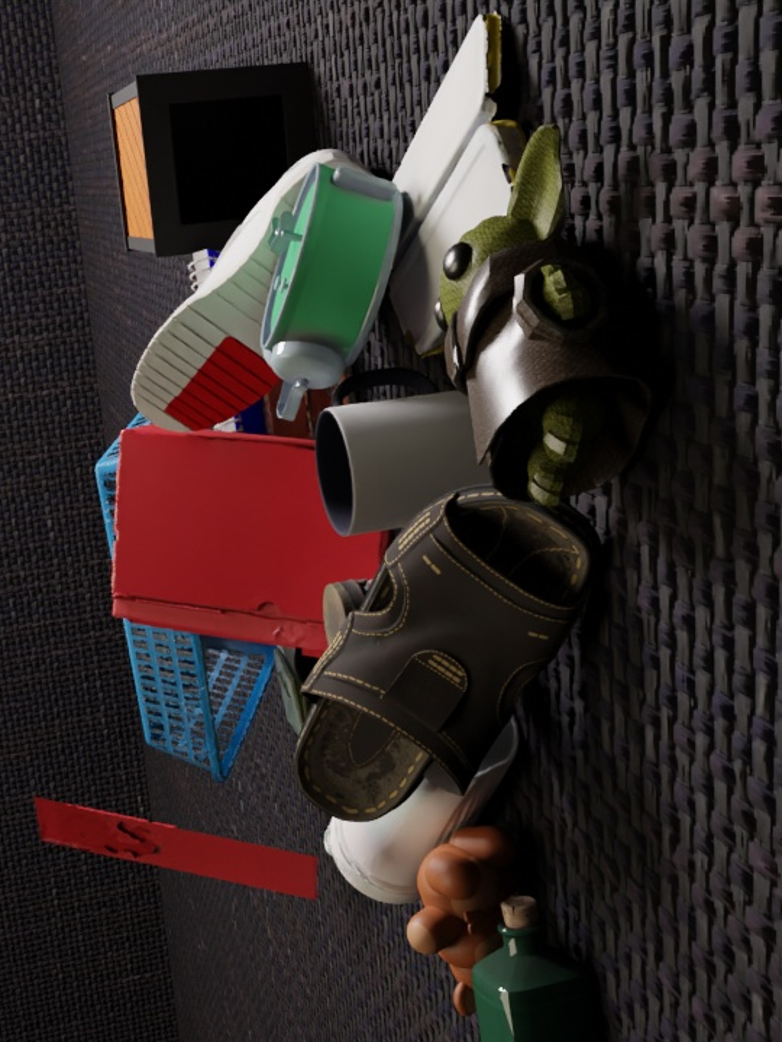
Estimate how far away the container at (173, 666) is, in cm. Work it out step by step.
Edges: (120, 439), (180, 760)
True size parallel to the image plane ~ 32.4 cm
Size in the image = sqrt((180 - 120)**2 + (760 - 439)**2) = 327 px
Focal length ~ 1330 px
Distance from the camera = focal length * true size / size in the image = 1330 * 32.4 / 327 = 131.8 cm
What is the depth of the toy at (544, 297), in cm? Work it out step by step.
Edges: (542, 127), (558, 504)
True size parallel to the image plane ~ 18.3 cm
Size in the image = sqrt((558 - 542)**2 + (504 - 127)**2) = 377 px
Distance from the camera = focal length * true size / size in the image = 1330 * 18.3 / 377 = 64.6 cm
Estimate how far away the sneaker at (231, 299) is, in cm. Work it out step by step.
Edges: (360, 166), (160, 427)
True size parallel to the image plane ~ 24.1 cm
Size in the image = sqrt((360 - 160)**2 + (427 - 166)**2) = 329 px
Distance from the camera = focal length * true size / size in the image = 1330 * 24.1 / 329 = 97.4 cm
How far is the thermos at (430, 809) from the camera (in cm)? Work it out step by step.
Edges: (324, 846), (519, 738)
True size parallel to the image plane ~ 15.3 cm
Size in the image = sqrt((519 - 324)**2 + (846 - 738)**2) = 223 px
Distance from the camera = focal length * true size / size in the image = 1330 * 15.3 / 223 = 91.3 cm
